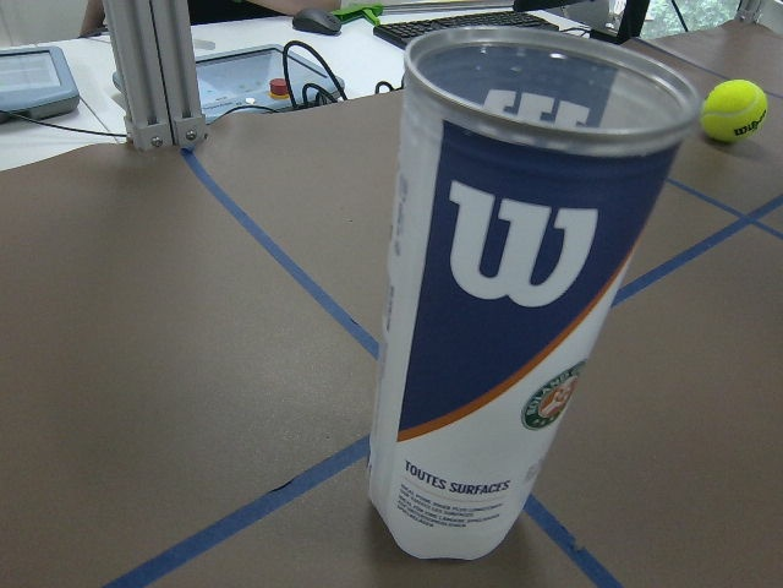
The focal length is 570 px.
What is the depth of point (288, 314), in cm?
38.1
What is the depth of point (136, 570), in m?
0.248
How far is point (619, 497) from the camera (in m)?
0.295
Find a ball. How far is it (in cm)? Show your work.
Location: (735, 104)
Endpoints: (729, 142), (738, 79)
Apparent span = √((738 − 729)² + (142 − 79)²) = 64 px
Physical span ≈ 6.9 cm
Distance from the camera = focal length × physical span ÷ apparent span = 570 × 6.9 ÷ 64 = 61.5 cm
